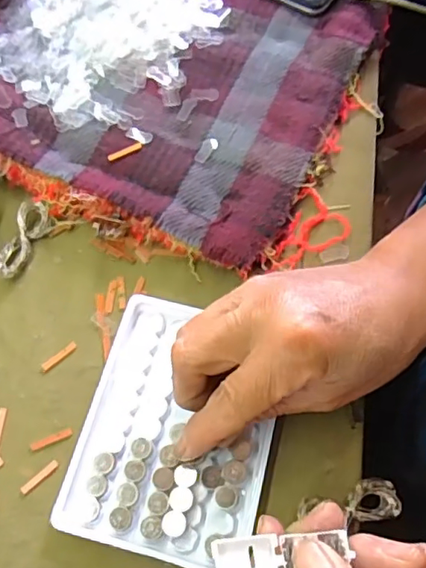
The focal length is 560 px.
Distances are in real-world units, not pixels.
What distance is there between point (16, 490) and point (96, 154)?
204mm

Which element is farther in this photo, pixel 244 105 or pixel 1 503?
pixel 244 105

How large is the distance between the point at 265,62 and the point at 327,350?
0.24 meters

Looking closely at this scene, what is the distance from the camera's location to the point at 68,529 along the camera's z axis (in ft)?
0.83

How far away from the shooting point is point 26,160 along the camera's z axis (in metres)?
0.35

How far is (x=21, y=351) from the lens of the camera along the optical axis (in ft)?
1.01

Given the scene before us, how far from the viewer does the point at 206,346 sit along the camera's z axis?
243 mm

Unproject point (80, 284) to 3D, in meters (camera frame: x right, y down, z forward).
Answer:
(-0.079, 0.000, 0.325)

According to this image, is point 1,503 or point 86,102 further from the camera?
point 86,102

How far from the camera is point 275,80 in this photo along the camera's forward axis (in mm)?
381

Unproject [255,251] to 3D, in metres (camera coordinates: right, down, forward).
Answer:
(0.024, -0.018, 0.321)

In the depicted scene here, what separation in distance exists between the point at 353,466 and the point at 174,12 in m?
0.33

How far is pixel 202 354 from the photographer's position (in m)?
0.24

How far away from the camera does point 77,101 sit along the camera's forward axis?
36.7 centimetres

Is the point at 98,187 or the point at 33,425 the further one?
the point at 98,187

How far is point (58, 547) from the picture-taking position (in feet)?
0.83

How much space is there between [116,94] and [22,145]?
0.234 ft

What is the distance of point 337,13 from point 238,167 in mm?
152

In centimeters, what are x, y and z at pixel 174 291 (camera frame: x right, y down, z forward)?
(-2.2, 0.5, 32.4)

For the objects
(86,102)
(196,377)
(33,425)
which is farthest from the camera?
(86,102)

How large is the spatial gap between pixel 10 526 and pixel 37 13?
0.34 metres

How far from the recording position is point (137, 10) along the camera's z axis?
0.40m

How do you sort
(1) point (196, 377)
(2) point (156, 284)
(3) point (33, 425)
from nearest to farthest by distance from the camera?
(1) point (196, 377) < (3) point (33, 425) < (2) point (156, 284)
